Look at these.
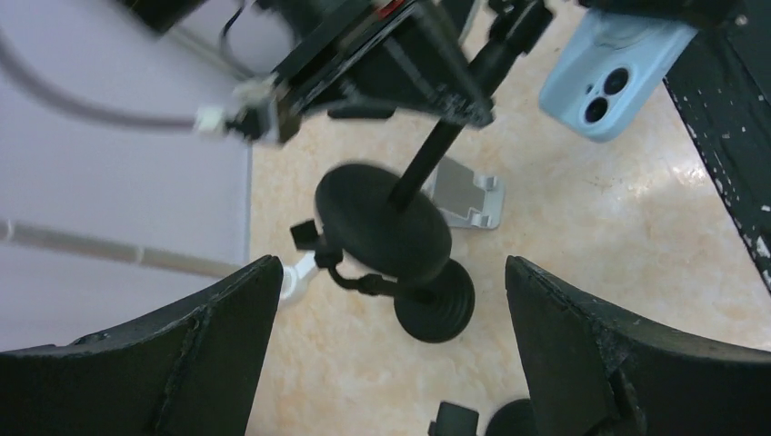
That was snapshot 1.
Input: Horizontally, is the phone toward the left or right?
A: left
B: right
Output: B
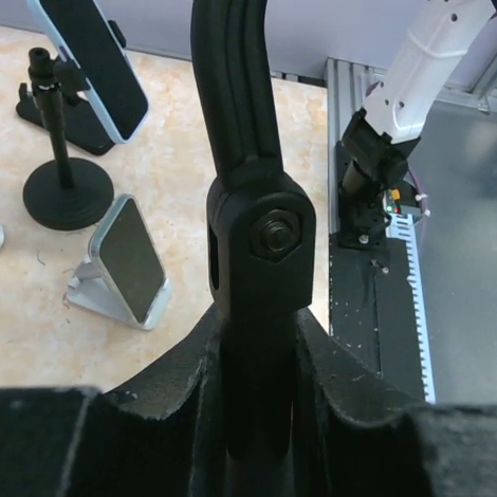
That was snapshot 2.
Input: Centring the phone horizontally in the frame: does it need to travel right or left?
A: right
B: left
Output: A
